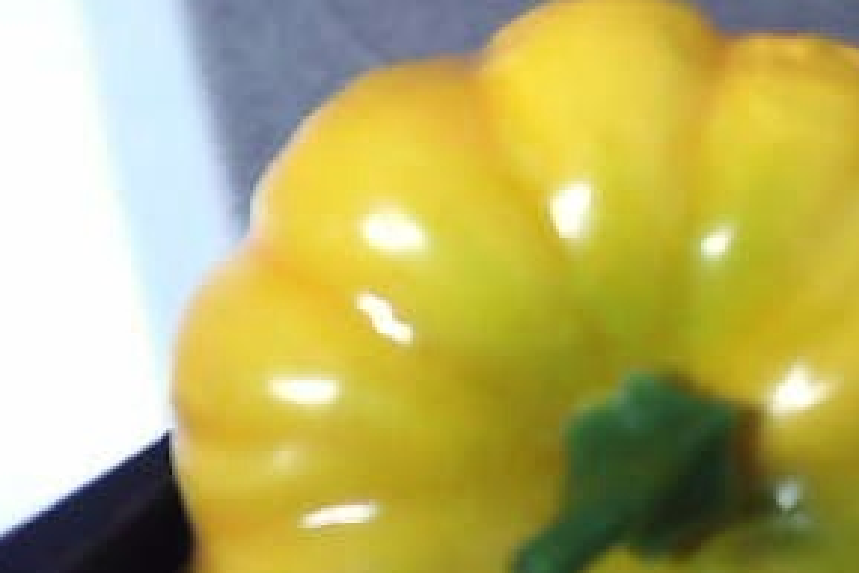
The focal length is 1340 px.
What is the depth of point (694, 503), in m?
0.088
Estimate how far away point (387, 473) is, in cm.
8.8
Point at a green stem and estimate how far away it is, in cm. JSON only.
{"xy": [634, 476], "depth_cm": 8.6}
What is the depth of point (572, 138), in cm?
9.5
